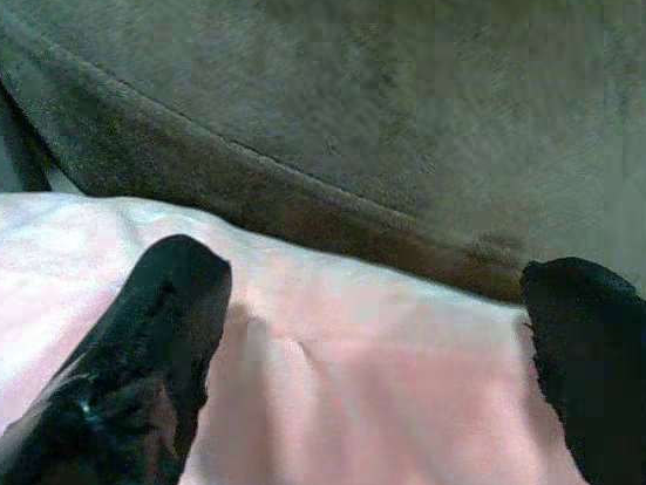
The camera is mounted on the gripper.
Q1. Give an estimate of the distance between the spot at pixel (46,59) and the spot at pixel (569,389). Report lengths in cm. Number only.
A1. 19.4

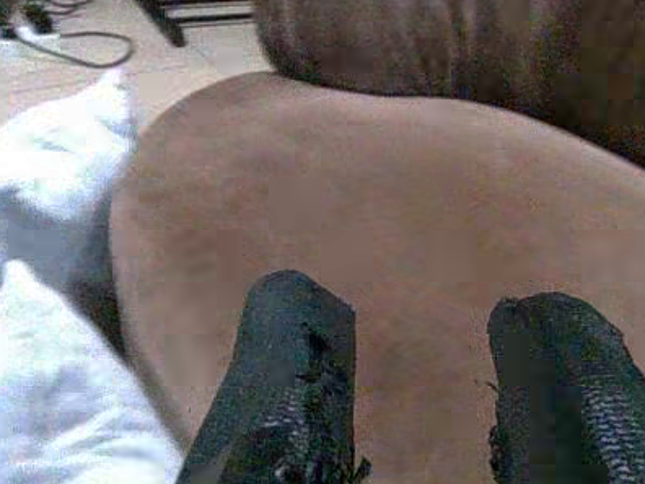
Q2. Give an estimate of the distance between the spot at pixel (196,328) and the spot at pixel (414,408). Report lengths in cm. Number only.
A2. 15.4

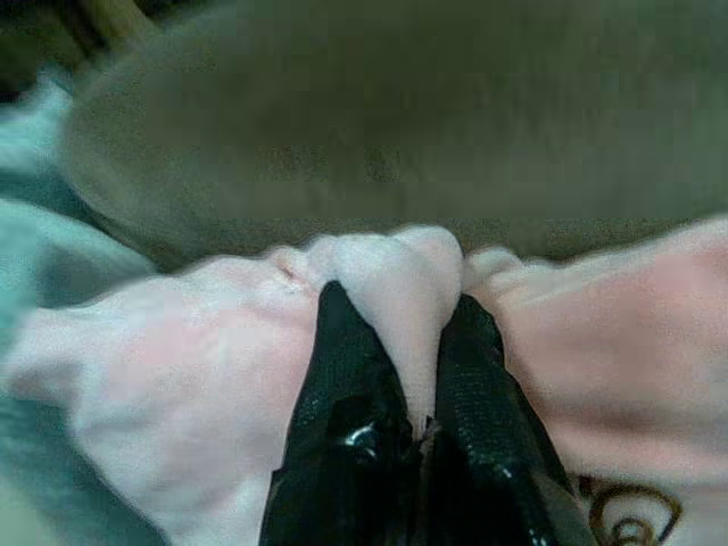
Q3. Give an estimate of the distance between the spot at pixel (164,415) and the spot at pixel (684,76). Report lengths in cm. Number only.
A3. 23.3

